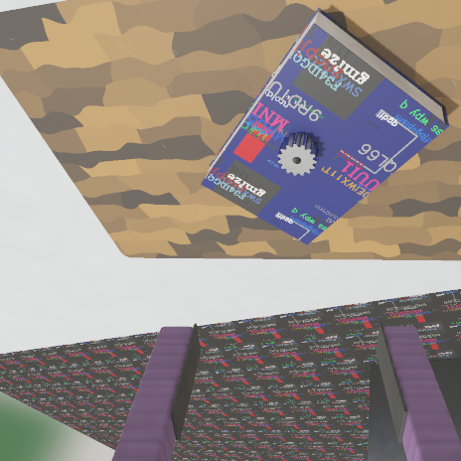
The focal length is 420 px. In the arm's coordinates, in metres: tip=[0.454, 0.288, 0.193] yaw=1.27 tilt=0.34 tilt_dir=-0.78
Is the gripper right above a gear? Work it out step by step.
Gear: at (298, 153)
Where the gripper would land: (345, 5)
Gap right in the image ≈ -0.028 m
Gap up in the image ≈ -0.104 m
Image right, in the arm's axes = (cos(yaw), sin(yaw)) = (cos(1.27), sin(1.27)) = (0.296, 0.955)
Image up, in the arm's axes = (-sin(yaw), cos(yaw)) = (-0.955, 0.296)
Move = gap right · image right + gap up · image up = -0.028 · (0.296, 0.955) + (-0.104) · (-0.955, 0.296) = (0.091, -0.058) m
Goal = tip + move = (0.454, 0.288) + (0.091, -0.058) = (0.545, 0.230) m
Distance to move = √(0.091² + (-0.058)²) = 0.108 m
Lined up (within 0.02 m)? 0.108 ≥ 0.02, so no
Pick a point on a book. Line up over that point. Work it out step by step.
Book: at (344, 122)
Where the gripper would land: (345, 5)
Gap right in the image ≈ 0.008 m
Gap up in the image ≈ -0.082 m
Image right, in the arm's axes = (cos(yaw), sin(yaw)) = (cos(1.27), sin(1.27)) = (0.296, 0.955)
Image up, in the arm's axes = (-sin(yaw), cos(yaw)) = (-0.955, 0.296)
Move = gap right · image right + gap up · image up = 0.008 · (0.296, 0.955) + (-0.082) · (-0.955, 0.296) = (0.081, -0.017) m
Goal = tip + move = (0.454, 0.288) + (0.081, -0.017) = (0.535, 0.271) m
Distance to move = √(0.081² + (-0.017)²) = 0.083 m
Lined up before moving (within 0.02 m)? 0.083 ≥ 0.02, so no
